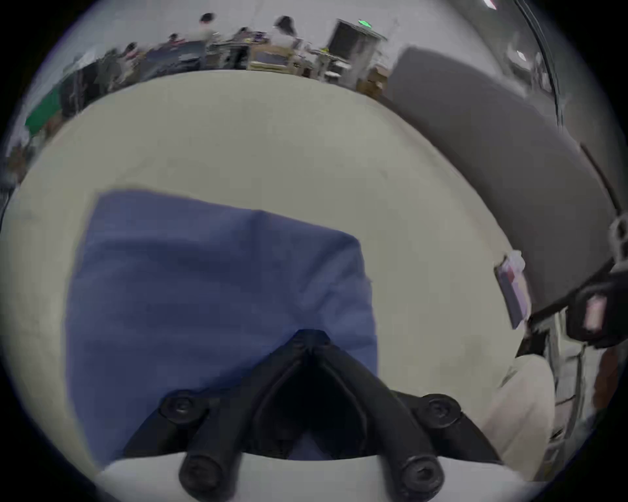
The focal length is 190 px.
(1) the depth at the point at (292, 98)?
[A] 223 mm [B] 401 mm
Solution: [B] 401 mm
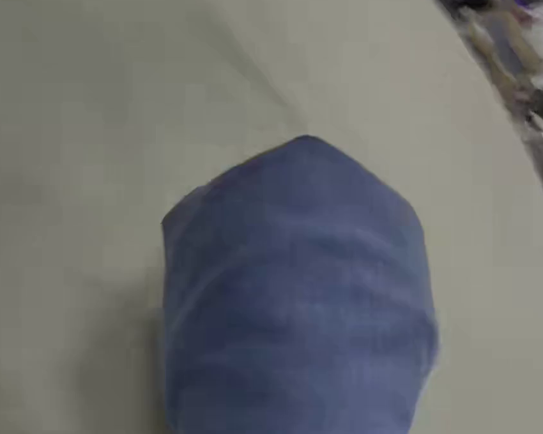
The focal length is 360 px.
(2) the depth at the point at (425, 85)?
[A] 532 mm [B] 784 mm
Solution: [A] 532 mm
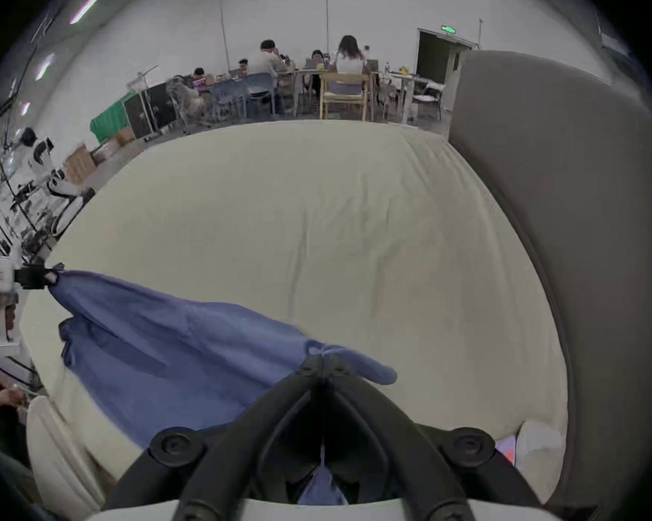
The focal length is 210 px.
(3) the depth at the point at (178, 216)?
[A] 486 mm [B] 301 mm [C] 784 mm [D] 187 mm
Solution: [A] 486 mm
